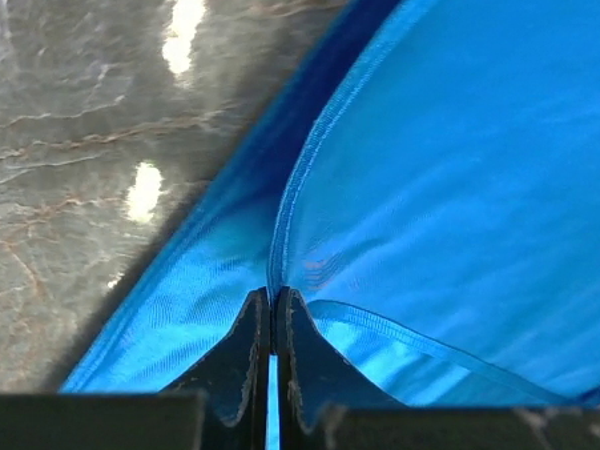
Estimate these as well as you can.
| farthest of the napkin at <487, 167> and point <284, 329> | napkin at <487, 167> |
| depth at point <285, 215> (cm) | 18 |
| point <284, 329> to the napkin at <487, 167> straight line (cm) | 14 |
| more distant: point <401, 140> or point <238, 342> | point <401, 140> |
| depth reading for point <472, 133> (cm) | 20 |
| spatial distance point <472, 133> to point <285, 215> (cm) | 8 |
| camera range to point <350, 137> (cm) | 17 |
